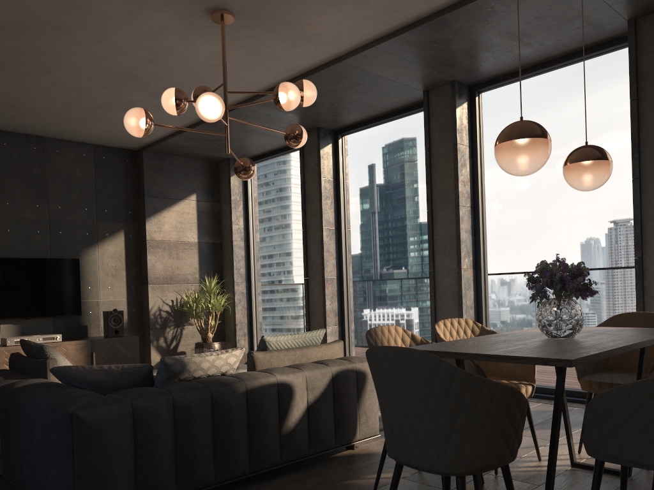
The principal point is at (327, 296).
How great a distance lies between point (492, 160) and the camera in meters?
5.46

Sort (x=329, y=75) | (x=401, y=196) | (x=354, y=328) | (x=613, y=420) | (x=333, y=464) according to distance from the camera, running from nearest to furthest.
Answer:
(x=613, y=420), (x=333, y=464), (x=329, y=75), (x=401, y=196), (x=354, y=328)

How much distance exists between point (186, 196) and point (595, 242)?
5461mm

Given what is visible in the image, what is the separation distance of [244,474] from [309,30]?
331cm

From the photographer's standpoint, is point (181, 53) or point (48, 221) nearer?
point (181, 53)

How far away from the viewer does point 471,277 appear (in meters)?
5.52

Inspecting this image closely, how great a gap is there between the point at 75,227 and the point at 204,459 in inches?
211

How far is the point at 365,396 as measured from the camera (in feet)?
11.8

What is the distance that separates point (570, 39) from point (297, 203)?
3.91m

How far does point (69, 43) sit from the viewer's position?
4.44 meters

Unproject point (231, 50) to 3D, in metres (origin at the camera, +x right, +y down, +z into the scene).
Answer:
(-0.79, -2.04, 4.67)

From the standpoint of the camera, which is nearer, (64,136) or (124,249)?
(64,136)

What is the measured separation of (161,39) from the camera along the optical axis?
4.43 metres

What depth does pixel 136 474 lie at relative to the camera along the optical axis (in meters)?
2.56

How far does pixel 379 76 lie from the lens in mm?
5222

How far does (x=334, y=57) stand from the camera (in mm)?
4874

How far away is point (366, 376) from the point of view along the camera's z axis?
3.60m

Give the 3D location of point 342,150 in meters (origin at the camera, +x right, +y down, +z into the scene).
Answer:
(0.18, -1.79, 6.93)

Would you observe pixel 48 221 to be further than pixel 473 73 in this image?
Yes

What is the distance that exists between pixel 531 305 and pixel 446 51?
7.76 ft

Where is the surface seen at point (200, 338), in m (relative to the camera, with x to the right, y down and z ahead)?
(-1.83, 0.60, 8.15)

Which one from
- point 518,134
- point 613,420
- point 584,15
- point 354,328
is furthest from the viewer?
point 354,328

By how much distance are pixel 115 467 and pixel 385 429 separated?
1217 millimetres
